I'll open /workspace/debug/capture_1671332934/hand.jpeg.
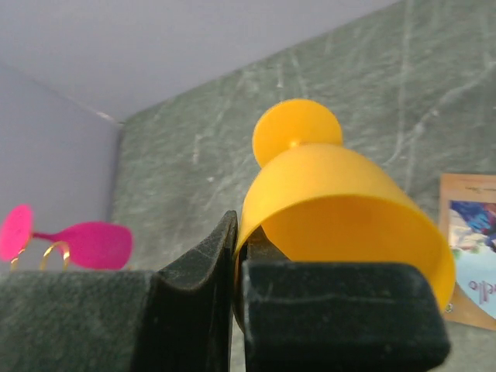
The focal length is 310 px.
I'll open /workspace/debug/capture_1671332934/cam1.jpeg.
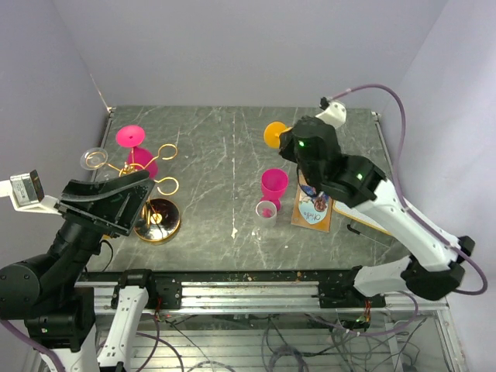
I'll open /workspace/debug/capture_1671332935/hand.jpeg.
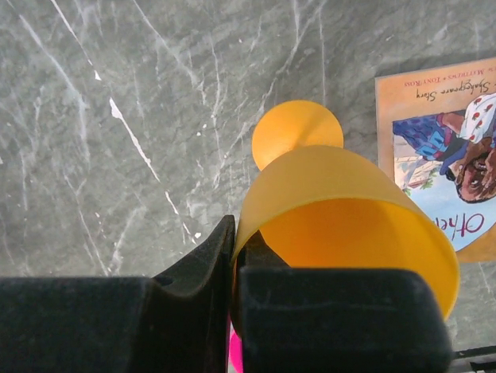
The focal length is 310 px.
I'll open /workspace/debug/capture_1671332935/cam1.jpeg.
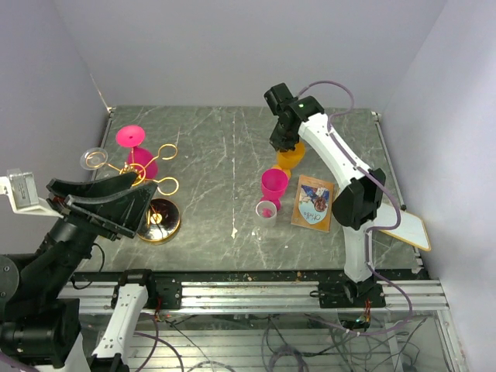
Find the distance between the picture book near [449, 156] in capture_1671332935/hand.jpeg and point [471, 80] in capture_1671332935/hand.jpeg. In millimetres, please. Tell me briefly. Approximately 66 millimeters.
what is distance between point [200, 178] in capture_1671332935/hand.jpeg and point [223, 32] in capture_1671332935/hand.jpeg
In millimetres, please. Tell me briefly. Around 146 millimeters.
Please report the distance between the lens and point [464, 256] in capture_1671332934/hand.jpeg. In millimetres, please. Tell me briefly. The depth is 400 millimeters.
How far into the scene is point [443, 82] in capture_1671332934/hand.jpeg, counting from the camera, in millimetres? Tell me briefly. The depth is 489 millimeters.
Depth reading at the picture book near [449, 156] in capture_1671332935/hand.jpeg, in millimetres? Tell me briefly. About 280 millimeters from the camera.
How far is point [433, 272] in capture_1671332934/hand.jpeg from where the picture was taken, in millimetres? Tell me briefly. Depth: 123 millimeters.
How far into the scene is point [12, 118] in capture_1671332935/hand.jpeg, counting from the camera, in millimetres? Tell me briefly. Looks like 352 millimeters.
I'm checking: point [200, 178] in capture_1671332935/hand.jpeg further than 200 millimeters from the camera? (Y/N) Y
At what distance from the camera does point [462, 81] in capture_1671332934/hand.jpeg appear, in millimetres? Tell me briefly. Point [462, 81] in capture_1671332934/hand.jpeg sits about 476 millimeters away.
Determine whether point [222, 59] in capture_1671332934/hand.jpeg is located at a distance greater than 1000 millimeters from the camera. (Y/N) N
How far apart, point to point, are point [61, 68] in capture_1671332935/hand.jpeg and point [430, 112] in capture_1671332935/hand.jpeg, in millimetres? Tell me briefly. I get 357 millimeters.
